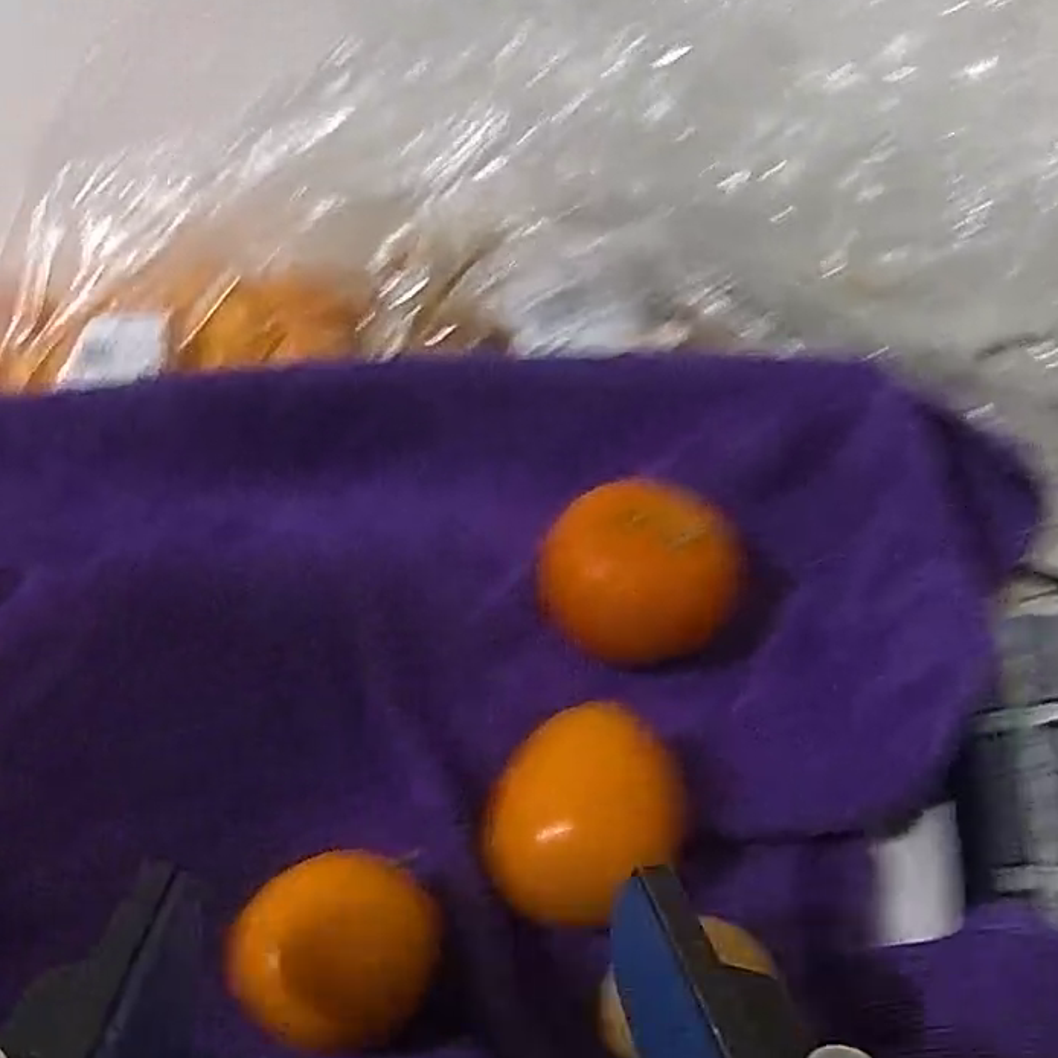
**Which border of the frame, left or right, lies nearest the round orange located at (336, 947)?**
left

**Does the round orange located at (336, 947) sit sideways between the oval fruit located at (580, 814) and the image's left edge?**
yes

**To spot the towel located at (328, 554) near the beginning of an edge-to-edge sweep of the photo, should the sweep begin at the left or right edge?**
left

